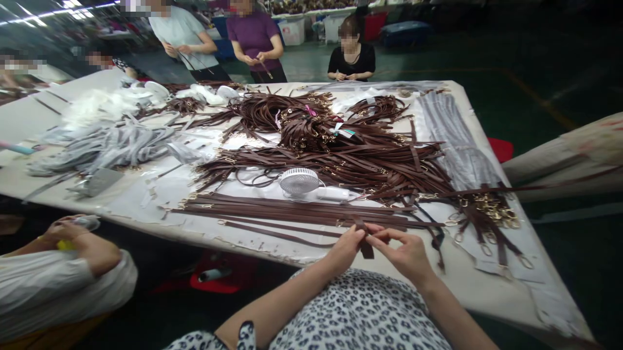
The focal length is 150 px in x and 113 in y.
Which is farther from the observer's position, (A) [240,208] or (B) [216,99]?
(B) [216,99]

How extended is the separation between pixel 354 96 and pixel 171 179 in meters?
1.60

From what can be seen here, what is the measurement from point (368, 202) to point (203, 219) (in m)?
0.79

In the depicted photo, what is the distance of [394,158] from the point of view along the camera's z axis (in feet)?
2.61

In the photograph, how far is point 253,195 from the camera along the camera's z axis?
0.81 metres

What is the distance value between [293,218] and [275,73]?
2.10 meters

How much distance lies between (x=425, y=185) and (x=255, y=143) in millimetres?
1067

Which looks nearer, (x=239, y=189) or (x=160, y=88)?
(x=239, y=189)

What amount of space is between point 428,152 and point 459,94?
100.8 cm

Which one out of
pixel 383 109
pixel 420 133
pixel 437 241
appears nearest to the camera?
pixel 437 241

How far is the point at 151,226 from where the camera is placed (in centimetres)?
75.7

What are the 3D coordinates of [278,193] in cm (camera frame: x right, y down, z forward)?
(-19.9, 12.0, 78.4)

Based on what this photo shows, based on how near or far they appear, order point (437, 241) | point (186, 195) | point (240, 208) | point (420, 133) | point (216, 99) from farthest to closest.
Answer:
point (216, 99), point (420, 133), point (186, 195), point (240, 208), point (437, 241)

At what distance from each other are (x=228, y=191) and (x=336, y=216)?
2.002ft

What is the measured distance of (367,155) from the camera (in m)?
0.82

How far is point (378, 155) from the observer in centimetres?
81.1

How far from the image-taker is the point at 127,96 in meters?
1.78

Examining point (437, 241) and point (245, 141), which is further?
point (245, 141)

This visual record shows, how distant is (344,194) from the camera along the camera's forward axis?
72.8 centimetres

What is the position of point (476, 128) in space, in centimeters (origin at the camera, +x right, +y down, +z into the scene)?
(102.7, -41.1, 99.8)

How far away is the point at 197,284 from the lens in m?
0.83

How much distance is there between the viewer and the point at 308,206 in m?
0.74

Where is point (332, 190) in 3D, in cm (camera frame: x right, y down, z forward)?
(7.2, 9.5, 73.5)
